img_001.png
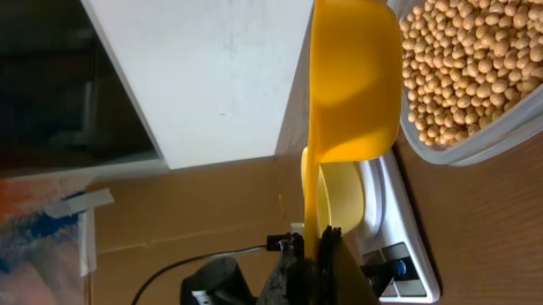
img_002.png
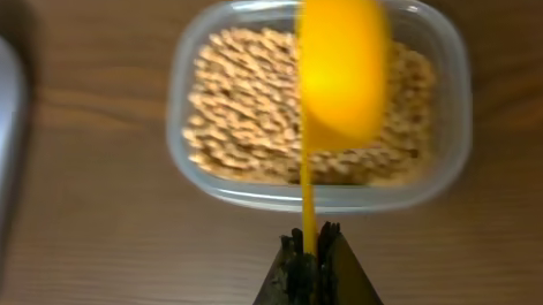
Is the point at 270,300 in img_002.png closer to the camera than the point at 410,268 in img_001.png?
Yes.
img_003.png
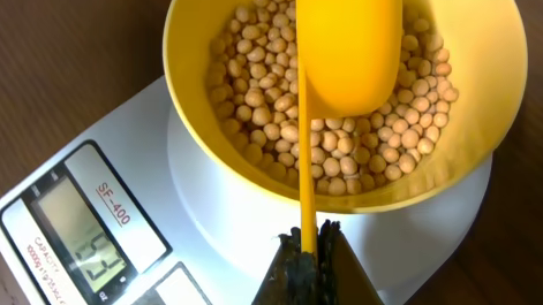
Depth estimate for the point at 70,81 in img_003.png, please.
Around 8.6 inches.
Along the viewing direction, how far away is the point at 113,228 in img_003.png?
Around 6.8 inches.
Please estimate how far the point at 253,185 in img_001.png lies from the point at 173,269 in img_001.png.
Around 13.6 inches.
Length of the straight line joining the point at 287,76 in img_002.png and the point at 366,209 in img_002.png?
Around 3.7 inches.
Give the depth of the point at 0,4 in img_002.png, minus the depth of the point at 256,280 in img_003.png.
7.1 inches.
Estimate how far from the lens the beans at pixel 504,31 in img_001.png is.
Around 7.0 inches.
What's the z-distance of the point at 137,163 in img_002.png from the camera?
Around 11.3 inches.
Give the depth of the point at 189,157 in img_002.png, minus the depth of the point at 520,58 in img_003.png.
3.6 inches.
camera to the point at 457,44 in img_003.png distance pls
Around 5.4 inches.
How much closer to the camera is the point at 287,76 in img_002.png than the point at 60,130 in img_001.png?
40.5 inches.
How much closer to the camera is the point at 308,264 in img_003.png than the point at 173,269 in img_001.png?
42.3 inches.
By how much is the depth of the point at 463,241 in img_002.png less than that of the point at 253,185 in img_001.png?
40.1 inches.
